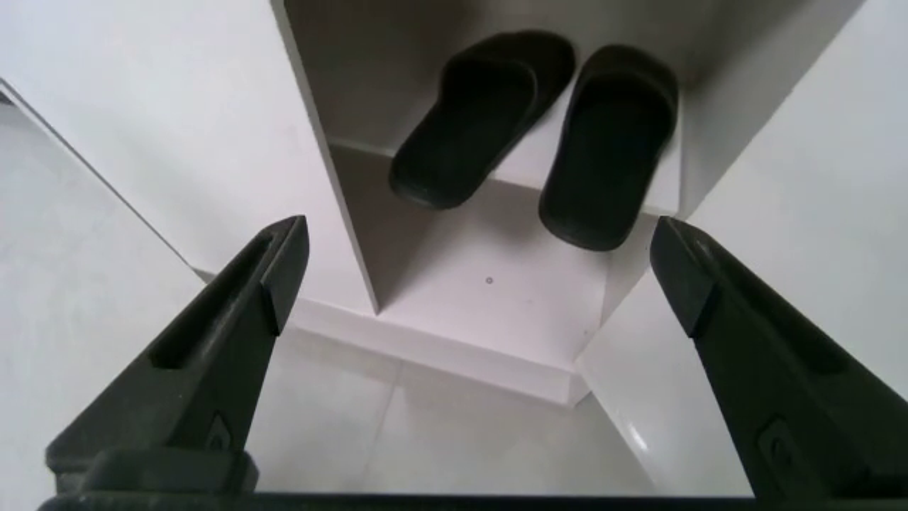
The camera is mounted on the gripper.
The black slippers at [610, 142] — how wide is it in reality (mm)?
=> around 84 millimeters
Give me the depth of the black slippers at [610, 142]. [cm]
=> around 38.3 centimeters
